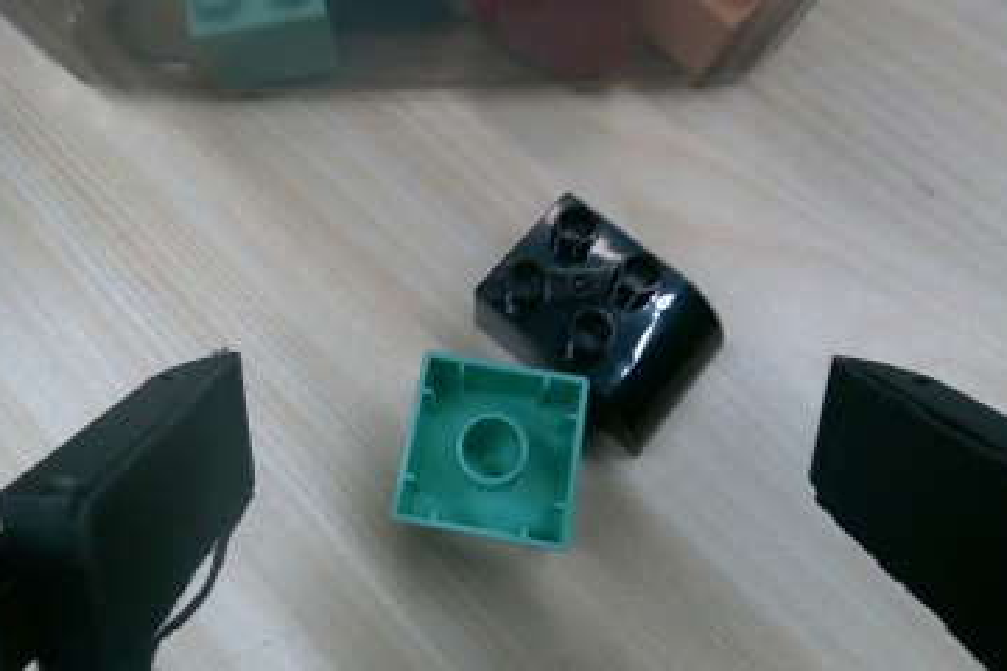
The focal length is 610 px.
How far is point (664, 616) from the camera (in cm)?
12.5
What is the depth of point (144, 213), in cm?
15.3
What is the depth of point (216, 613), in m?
0.124
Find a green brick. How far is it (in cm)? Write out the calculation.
Position in the image: (493, 440)
Endpoints: (478, 534), (507, 368)
Span in the image = √((507 − 478)² + (534 − 368)²) = 169 px
Real span ≈ 3.2 cm
Depth = focal length × real span / span in the image = 610 × 3.2 / 169 = 11.6 cm
